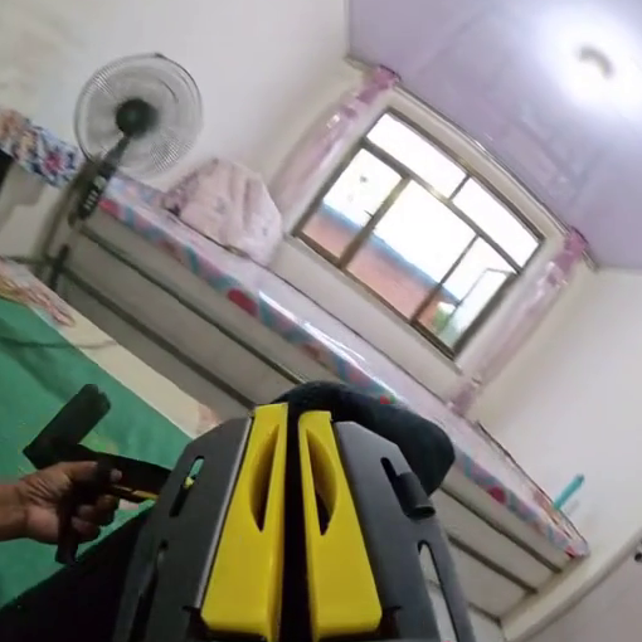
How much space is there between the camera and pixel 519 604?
1979 mm

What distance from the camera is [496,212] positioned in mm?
3897

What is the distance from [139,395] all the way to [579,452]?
10.926ft

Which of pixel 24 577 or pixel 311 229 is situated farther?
pixel 311 229

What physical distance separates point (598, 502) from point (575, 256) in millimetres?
2706

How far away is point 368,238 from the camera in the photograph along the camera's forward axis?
4.078 meters

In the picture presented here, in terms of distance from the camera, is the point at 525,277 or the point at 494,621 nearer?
the point at 494,621

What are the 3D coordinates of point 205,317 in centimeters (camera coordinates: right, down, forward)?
(-62.5, -3.3, 188.6)

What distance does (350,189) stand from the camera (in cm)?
403.5

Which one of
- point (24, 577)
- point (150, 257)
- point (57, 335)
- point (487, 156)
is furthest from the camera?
point (487, 156)

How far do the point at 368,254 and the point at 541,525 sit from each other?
3.196 metres

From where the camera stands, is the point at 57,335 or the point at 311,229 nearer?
the point at 57,335

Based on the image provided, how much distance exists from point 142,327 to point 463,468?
209.2 centimetres

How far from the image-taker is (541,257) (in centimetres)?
383.2

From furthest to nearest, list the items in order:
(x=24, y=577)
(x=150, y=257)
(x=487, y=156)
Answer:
(x=487, y=156) > (x=150, y=257) > (x=24, y=577)

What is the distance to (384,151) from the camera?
154.79 inches

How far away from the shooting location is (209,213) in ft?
9.331

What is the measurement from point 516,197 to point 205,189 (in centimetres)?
330.0

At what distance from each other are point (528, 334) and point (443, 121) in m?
2.530

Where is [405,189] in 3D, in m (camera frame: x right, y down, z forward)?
(0.965, -1.539, 3.989)

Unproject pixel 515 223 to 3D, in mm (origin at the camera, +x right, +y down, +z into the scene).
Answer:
(2280, -1257, 3893)

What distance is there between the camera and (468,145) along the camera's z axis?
3656 millimetres

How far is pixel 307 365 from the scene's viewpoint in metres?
1.862
